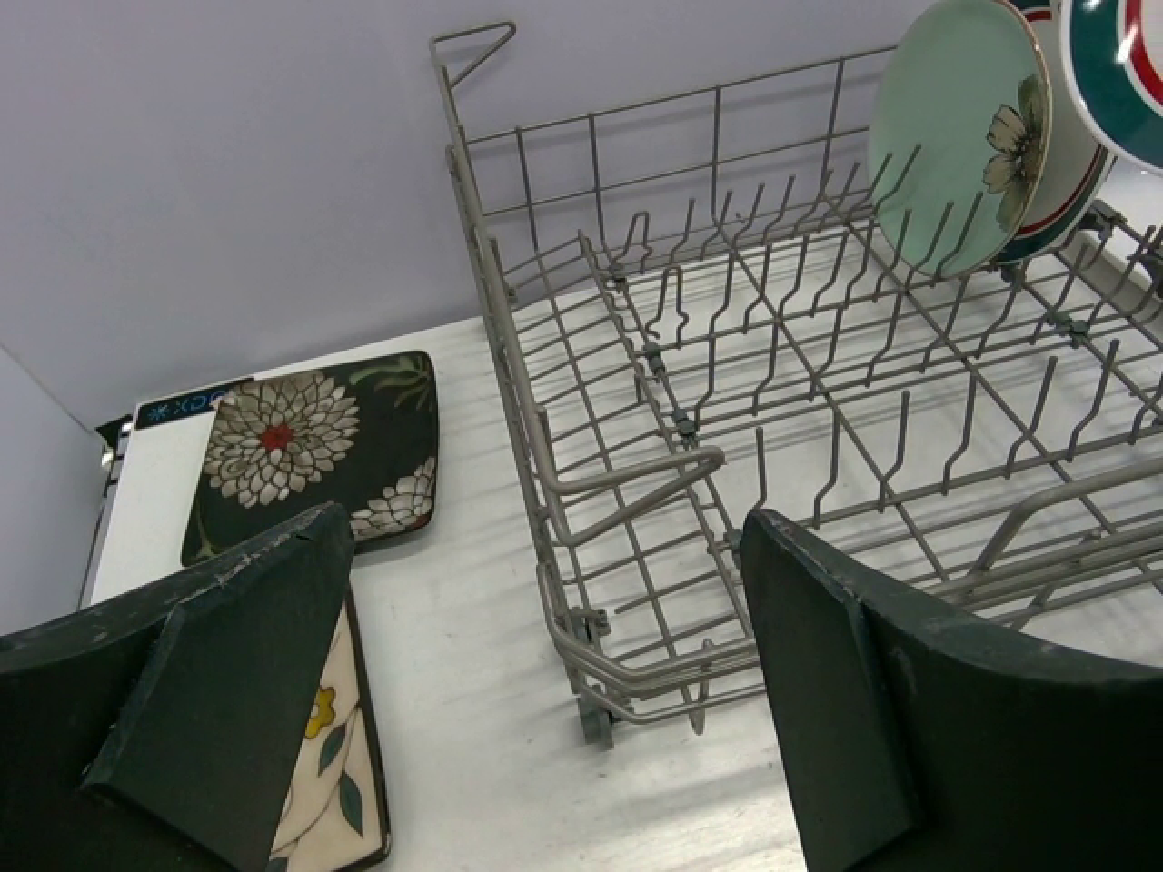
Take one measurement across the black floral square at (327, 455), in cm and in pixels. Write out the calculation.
Actual size ≈ 19.4 cm
Opposite edges: (204, 465), (436, 448)
Size in the image = sqrt((436 - 204)^2 + (465 - 448)^2) = 233 px
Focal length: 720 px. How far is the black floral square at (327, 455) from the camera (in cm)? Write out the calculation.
Distance from the camera = focal length * actual size / size in the image = 720 * 19.4 / 233 = 59.9 cm
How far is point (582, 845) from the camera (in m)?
0.39
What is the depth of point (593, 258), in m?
0.65
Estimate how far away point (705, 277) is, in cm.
66.0
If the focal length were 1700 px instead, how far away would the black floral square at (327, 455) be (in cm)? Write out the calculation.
Distance from the camera = focal length * actual size / size in the image = 1700 * 19.4 / 233 = 141.5 cm
